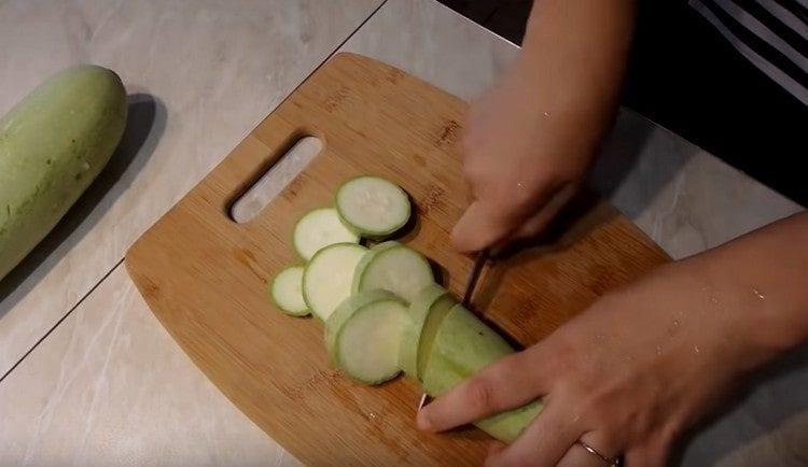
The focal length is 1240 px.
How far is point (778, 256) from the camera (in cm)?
77.3
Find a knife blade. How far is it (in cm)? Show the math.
Position in the image: (467, 298)
Edge pixels: (417, 410), (486, 249)
Size in the image = √((486 − 417)² + (410 − 249)²) = 175 px
True size ≈ 12.4 cm
Depth = focal length × true size ÷ size in the image = 1240 × 12.4 ÷ 175 = 87.9 cm
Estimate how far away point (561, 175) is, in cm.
84.6
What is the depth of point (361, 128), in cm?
96.3
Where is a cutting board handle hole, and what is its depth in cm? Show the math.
Position in the image: (276, 179)
Edge pixels: (233, 220), (319, 138)
Size in the image = √((319 − 233)² + (220 − 138)²) = 119 px
True size ≈ 9.2 cm
Depth = focal length × true size ÷ size in the image = 1240 × 9.2 ÷ 119 = 95.9 cm
